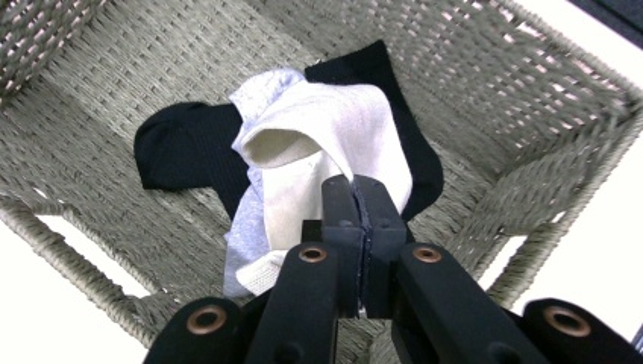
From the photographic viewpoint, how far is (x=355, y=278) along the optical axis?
0.274 feet

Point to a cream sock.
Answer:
(319, 137)

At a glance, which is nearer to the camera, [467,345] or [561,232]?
[467,345]

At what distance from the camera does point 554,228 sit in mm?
166

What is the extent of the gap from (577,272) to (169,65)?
0.397 metres

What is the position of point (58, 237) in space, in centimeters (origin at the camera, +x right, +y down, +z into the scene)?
(-13.7, 2.9, 17.1)

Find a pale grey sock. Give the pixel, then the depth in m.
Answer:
[241,234], 0.253 m

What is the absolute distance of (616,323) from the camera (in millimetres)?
274

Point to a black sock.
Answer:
(190, 155)

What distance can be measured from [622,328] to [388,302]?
1.037 feet

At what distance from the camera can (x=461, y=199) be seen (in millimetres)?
279

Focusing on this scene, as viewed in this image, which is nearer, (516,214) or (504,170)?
(516,214)

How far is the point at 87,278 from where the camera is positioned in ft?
0.533

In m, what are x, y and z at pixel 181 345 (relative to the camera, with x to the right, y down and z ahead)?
(-0.022, 0.026, 0.052)

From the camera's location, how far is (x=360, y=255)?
0.083 meters

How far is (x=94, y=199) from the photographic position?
266 mm

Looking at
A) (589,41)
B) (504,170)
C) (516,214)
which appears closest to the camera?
(516,214)

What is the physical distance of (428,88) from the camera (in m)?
0.290

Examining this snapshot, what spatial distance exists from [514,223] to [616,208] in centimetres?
15.7

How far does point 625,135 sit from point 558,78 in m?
0.047
